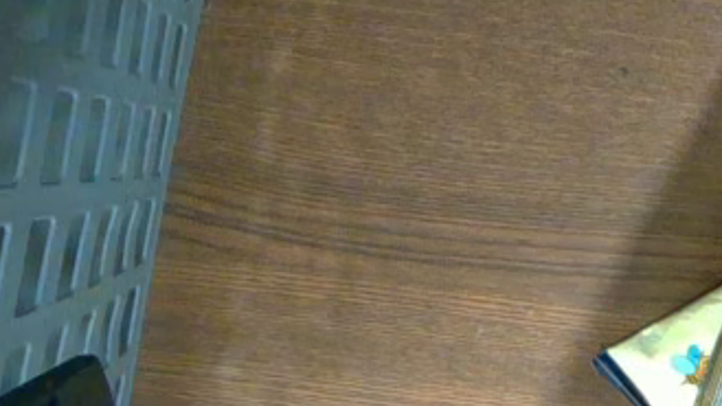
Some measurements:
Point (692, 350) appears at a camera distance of 32 cm.
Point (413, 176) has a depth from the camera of 34 cm.
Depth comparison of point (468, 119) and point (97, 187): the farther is point (468, 119).
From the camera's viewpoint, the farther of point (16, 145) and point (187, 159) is point (187, 159).
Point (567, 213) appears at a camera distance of 33 cm.
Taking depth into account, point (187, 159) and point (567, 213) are 18 cm apart.
